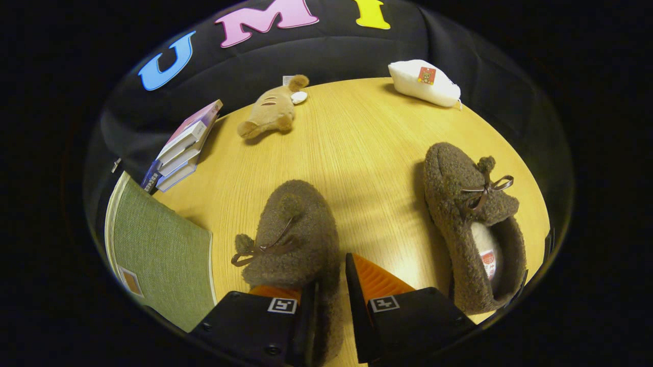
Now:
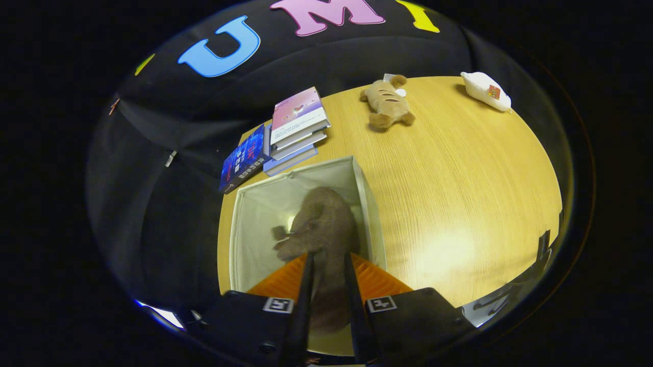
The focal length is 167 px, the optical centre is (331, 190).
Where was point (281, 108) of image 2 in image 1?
[185, 122]
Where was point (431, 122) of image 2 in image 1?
[318, 126]
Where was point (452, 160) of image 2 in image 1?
[322, 175]
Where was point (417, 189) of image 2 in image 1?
[254, 217]
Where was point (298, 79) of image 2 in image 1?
[216, 92]
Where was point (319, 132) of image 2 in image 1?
[191, 147]
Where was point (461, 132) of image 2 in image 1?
[359, 134]
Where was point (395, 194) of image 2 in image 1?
[230, 221]
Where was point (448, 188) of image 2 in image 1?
hidden
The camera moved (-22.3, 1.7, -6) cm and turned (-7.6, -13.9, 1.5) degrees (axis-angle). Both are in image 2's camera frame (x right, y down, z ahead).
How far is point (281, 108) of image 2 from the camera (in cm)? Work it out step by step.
Match in image 1: (185, 122)
Lens distortion: too large to triangulate
Depth ~ 45.9 cm
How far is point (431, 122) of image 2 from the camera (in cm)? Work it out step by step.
Match in image 1: (318, 126)
Lens distortion: too large to triangulate
Depth ~ 35.6 cm
